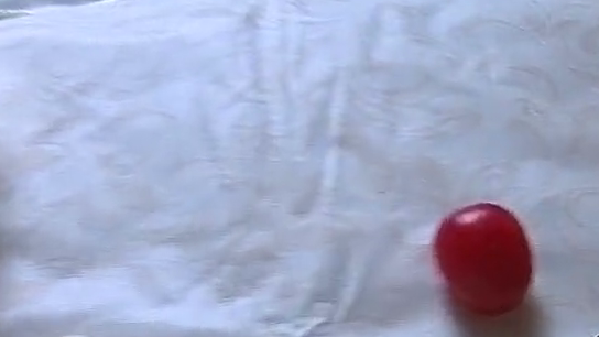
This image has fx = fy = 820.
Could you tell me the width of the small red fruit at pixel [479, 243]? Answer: Around 27 millimeters
